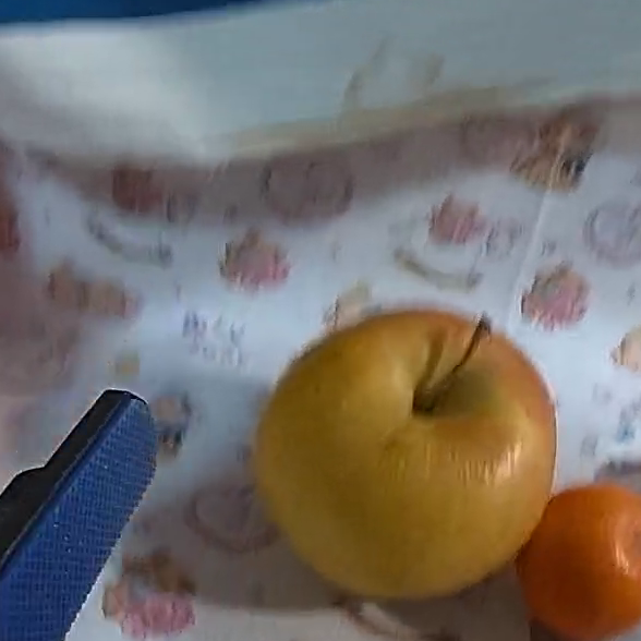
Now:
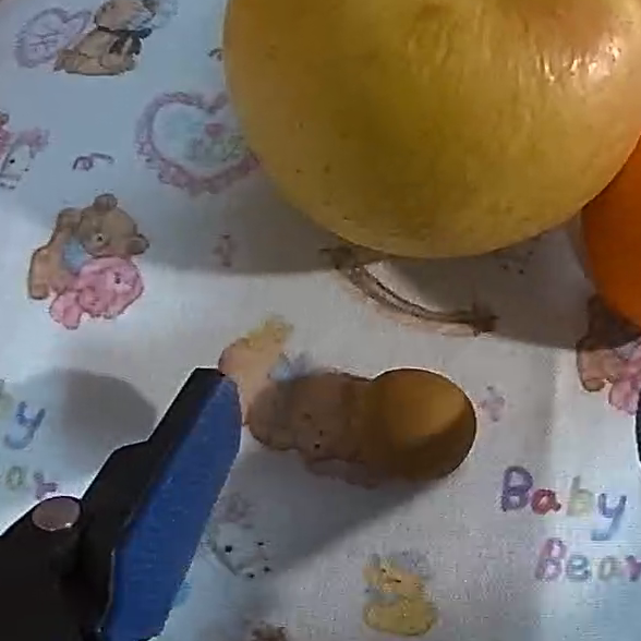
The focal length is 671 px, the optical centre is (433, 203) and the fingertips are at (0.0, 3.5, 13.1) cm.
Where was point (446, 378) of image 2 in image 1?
out of view
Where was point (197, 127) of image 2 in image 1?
[231, 507]
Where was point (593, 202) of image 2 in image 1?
[520, 555]
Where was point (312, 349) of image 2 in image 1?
out of view
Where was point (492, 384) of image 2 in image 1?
out of view
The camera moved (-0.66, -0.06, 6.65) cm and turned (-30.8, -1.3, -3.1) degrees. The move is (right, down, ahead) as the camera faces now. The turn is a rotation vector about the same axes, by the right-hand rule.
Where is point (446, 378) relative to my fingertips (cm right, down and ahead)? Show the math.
In image 1: out of view, so can't triangulate
Depth by eye ≈ 14.5 cm
Right of the camera = (x − centre x) × depth ÷ focal length = (446 − 433) × 14.5 ÷ 671 = 0.3 cm
Down from the camera = (y − centre y) × depth ÷ focal length = (378 − 203) × 14.5 ÷ 671 = 3.8 cm
From the fingertips = (right, down, depth) − fingertips = (0.3, 3.8, 14.5) − (0.0, 3.5, 13.1) = (0.3, 0.3, 1.4) cm
Would closing now pinch that exact spot? maybe
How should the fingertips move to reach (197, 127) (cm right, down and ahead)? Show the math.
In image 1: (231, 507)
Lens distortion: too large to triangulate
Depth by eye ≈ 16.5 cm
Right of the camera ≈ -6.1 cm
Down from the camera ≈ -2.0 cm
From the fingertips = (right, down, depth) − fingertips = (-6.1, -2.0, 16.5) − (0.0, 3.5, 13.1) = (-6.1, -5.5, 3.4) cm
Would closing now pinch that exact spot? no
